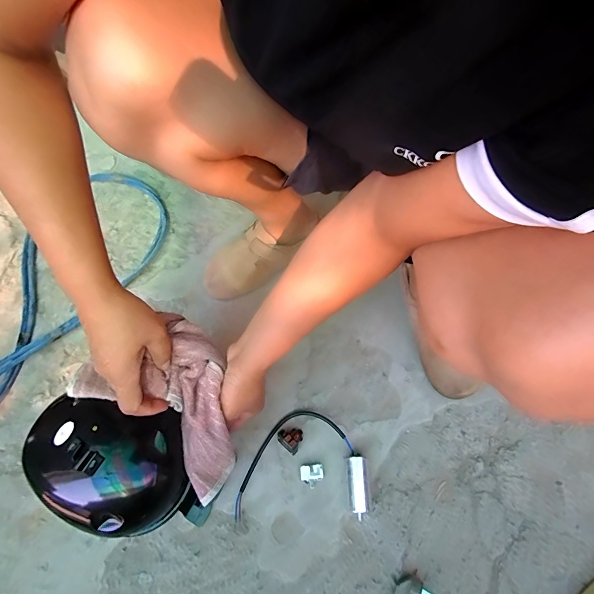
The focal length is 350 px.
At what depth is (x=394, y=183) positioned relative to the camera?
0.857 ft

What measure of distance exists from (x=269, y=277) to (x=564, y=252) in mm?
502

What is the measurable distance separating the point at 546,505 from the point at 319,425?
0.324 metres

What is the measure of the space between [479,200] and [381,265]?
13.7 cm

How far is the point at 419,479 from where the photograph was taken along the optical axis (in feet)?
1.661

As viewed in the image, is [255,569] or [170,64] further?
[255,569]

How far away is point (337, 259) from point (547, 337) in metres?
0.183

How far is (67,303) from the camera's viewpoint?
66.6cm

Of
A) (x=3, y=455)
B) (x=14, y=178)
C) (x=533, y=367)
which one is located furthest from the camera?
(x=3, y=455)

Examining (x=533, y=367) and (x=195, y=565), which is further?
(x=195, y=565)

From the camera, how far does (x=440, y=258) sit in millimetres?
256

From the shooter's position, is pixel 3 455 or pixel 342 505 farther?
pixel 3 455

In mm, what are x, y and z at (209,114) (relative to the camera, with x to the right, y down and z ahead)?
(-68, -142, 275)

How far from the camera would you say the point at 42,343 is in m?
0.609

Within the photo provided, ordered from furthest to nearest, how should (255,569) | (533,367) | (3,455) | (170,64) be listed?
(3,455)
(255,569)
(170,64)
(533,367)

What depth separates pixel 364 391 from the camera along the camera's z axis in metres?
0.555

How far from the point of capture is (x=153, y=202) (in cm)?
77.1

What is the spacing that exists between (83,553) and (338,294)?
49.7cm

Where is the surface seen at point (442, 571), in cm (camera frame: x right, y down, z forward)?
(18.6, 35.1, 45.3)

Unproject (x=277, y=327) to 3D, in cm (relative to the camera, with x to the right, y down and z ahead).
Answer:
(-2.1, 3.2, 37.8)

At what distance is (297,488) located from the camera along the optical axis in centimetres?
50.2

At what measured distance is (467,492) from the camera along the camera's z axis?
50.0cm

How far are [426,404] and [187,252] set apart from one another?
0.507 m
